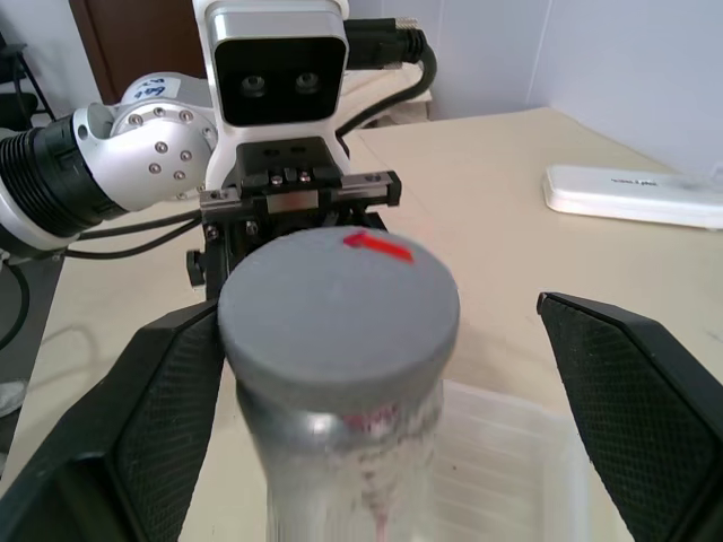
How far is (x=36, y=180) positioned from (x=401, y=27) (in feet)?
0.636

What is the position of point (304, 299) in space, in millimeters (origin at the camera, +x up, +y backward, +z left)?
(-6, -89, 11)

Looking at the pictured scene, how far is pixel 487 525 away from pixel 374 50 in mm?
243

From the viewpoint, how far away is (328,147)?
17.3 centimetres

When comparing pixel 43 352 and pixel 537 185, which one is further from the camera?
pixel 537 185

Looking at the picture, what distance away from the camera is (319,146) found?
168mm

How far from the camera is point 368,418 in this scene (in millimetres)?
79

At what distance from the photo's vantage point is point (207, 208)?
0.512 ft

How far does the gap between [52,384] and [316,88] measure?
0.307m

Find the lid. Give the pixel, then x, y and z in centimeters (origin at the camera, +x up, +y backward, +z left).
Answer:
(340, 311), at (-0.8, -8.6, 0.3)

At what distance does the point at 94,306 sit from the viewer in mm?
387

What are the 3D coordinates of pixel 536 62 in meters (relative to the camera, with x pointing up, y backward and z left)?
(0.395, -0.849, -0.340)

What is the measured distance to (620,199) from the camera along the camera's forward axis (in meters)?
0.524

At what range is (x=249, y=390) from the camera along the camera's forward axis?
0.271 ft

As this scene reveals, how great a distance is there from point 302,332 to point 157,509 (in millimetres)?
35

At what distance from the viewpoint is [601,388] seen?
80 mm

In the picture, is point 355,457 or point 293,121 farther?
point 293,121

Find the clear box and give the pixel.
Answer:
(514, 453)

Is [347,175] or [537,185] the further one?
[537,185]
